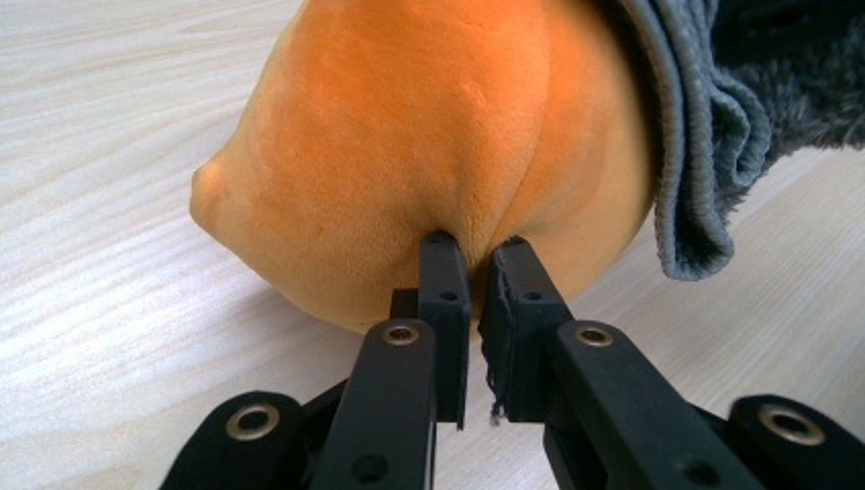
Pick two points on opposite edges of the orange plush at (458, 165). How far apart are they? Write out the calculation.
Actual size ≈ 12.7 cm
Edges: (207, 165), (653, 165)
Size in the image = 653 − 207 = 446 px
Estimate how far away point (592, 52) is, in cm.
10.9
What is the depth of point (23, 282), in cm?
15.5
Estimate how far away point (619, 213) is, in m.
0.123
